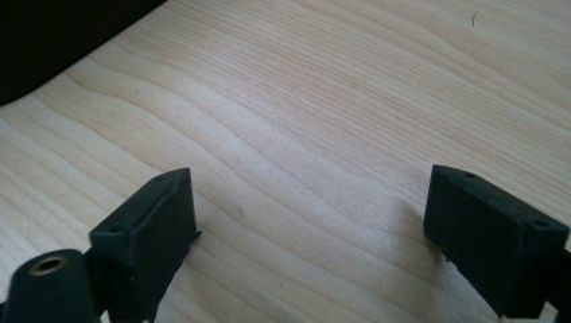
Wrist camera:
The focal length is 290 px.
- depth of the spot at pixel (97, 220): 0.10 metres
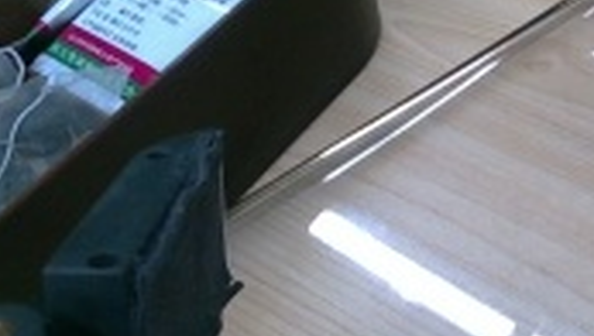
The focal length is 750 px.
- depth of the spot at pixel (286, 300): 0.23 metres
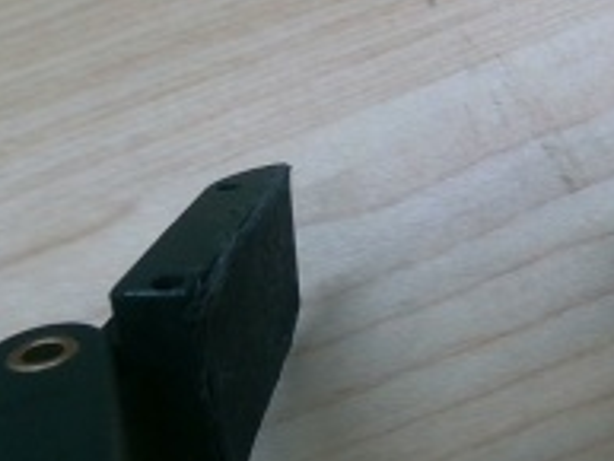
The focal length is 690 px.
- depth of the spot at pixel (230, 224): 0.08 metres
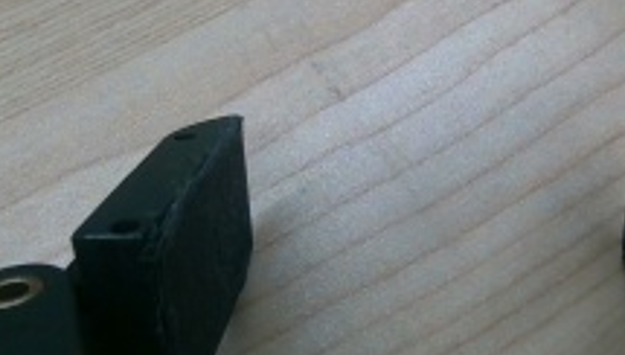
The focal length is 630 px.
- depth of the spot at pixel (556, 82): 0.11 metres
